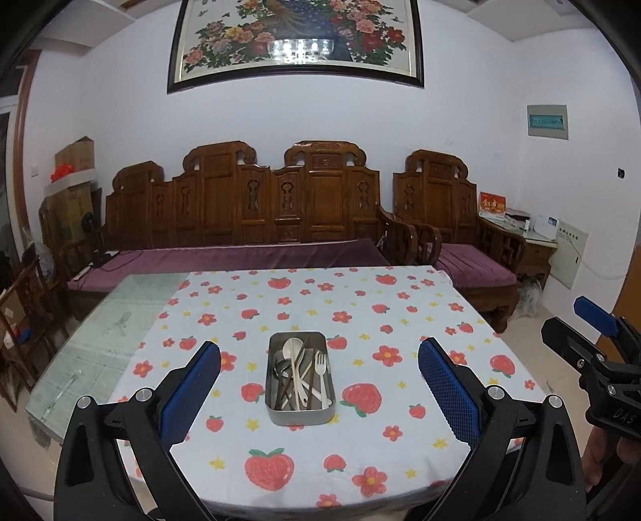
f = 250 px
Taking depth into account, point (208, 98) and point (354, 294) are one hundred fifty-seven centimetres apart.
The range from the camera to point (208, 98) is one hundred twenty-three centimetres.
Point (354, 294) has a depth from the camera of seventy-nine centimetres.
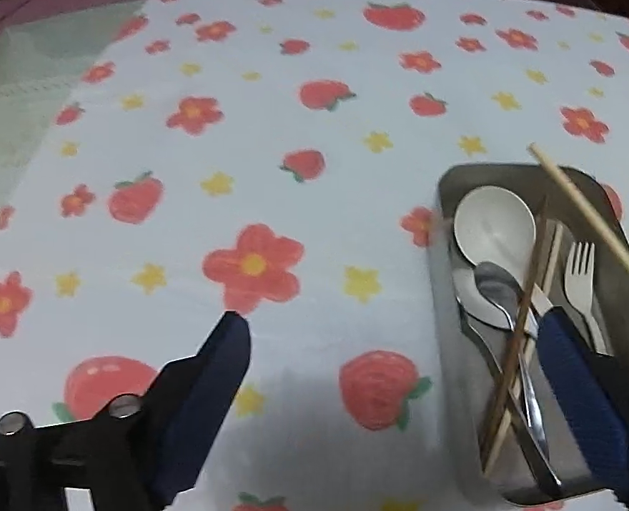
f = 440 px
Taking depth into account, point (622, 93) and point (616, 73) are five centimetres apart.
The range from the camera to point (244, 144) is thirty-seven centimetres.
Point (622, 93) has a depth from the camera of thirty-nine centimetres.
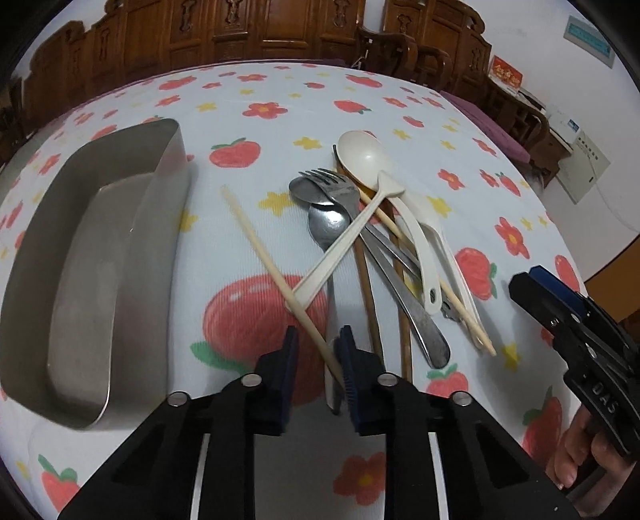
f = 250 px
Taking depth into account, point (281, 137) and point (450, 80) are one hundred thirty-seven centimetres apart.
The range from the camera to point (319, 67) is forty-one centimetres.
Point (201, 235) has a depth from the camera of fifteen centimetres.
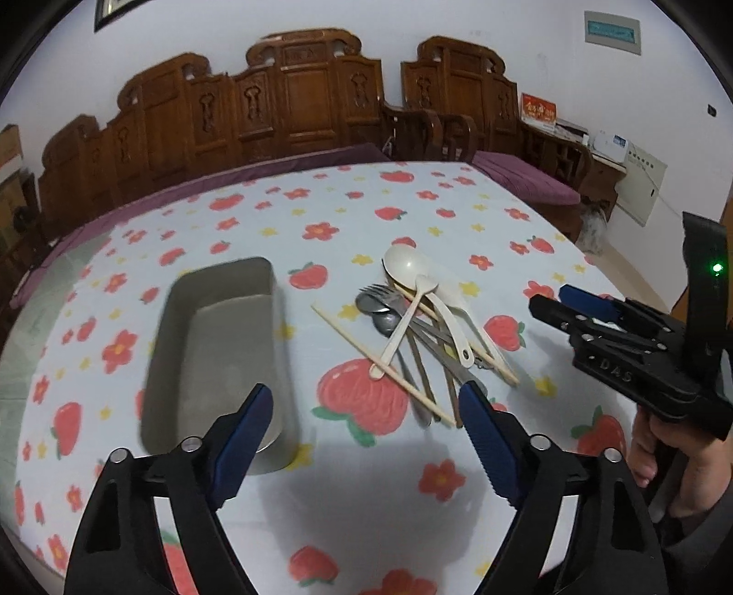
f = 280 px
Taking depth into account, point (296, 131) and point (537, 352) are one hundred twenty-six centimetres apart.
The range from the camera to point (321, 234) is forty-two centimetres.
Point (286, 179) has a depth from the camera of sixty centimetres.
